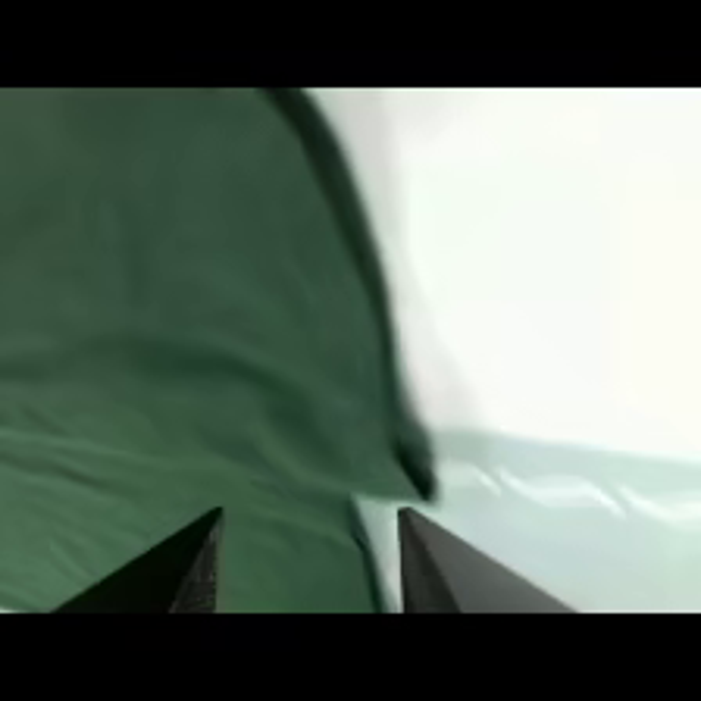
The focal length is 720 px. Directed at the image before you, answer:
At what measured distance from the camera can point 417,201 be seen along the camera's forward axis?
0.195 m

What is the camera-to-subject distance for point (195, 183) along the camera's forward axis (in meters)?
0.225

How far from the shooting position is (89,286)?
0.280 m

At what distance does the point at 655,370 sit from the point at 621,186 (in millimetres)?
53

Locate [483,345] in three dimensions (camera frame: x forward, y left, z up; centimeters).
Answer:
(21.3, -5.3, 1.3)

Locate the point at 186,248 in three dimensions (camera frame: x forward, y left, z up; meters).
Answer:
(0.244, 0.040, 0.048)

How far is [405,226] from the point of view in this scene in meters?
0.201

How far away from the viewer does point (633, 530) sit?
0.753 feet

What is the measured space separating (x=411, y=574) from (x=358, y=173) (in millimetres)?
108

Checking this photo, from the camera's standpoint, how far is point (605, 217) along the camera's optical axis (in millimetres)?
173

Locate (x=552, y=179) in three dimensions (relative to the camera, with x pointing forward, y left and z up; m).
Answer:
(0.174, -0.060, 0.051)

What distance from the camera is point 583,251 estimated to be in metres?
0.181

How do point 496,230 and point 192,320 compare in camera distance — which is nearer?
point 496,230

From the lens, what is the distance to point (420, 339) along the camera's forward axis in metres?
0.222

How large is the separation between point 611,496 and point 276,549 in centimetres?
15.6

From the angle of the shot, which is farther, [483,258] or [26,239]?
[26,239]

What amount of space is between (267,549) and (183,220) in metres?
0.163

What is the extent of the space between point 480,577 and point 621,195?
95mm

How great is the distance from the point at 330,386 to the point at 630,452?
3.85 inches

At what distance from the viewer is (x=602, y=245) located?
0.582ft

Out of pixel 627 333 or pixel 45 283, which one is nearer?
pixel 627 333
